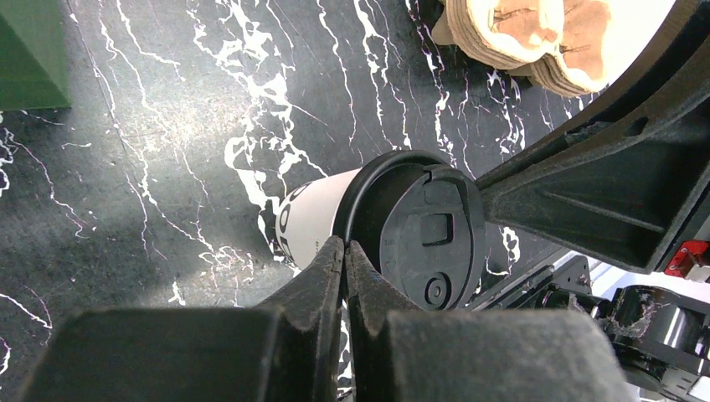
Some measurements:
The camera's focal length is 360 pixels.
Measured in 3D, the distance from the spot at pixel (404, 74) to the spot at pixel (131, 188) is 229 millimetres.
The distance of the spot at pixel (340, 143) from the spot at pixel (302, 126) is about 33 millimetres.
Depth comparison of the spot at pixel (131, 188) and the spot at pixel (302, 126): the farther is the spot at pixel (302, 126).
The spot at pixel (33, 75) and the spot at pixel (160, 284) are 136 millimetres apart.
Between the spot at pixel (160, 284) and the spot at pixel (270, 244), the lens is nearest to the spot at pixel (160, 284).
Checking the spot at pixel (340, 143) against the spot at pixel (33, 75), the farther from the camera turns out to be the spot at pixel (340, 143).
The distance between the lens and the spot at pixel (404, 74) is 314 millimetres.
